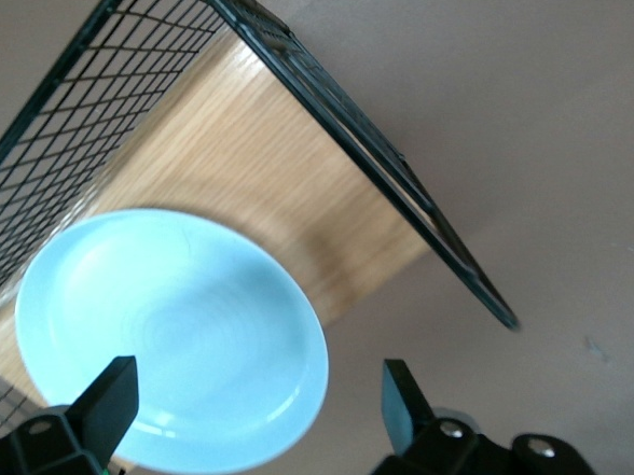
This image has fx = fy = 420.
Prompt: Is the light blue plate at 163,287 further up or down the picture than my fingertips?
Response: up

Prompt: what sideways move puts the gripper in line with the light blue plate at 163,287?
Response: 63 mm left

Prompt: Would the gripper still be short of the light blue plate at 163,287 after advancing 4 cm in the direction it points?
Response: yep

